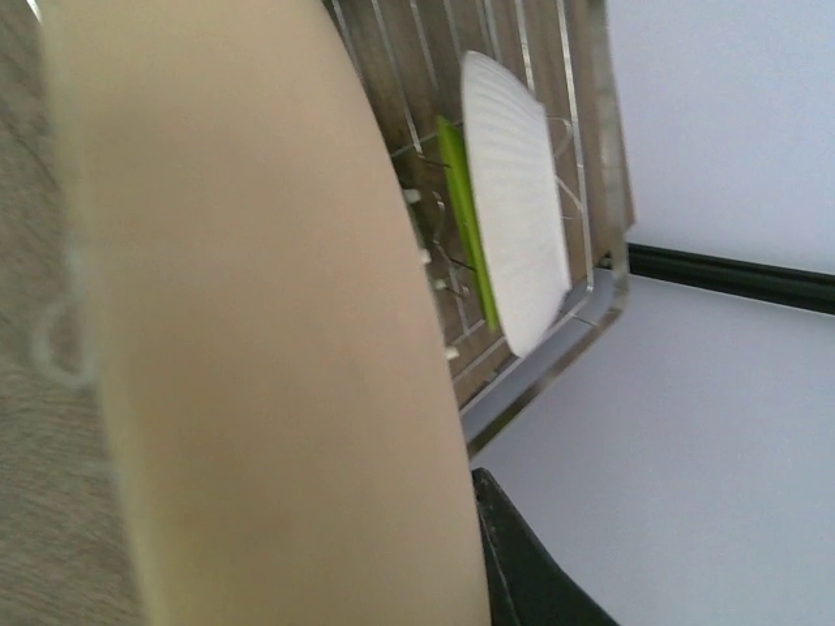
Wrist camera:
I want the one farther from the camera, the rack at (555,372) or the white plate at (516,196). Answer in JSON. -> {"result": "rack"}
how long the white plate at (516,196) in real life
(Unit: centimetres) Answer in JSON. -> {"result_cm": 17.3}
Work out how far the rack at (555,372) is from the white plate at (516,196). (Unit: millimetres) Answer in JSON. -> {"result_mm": 181}
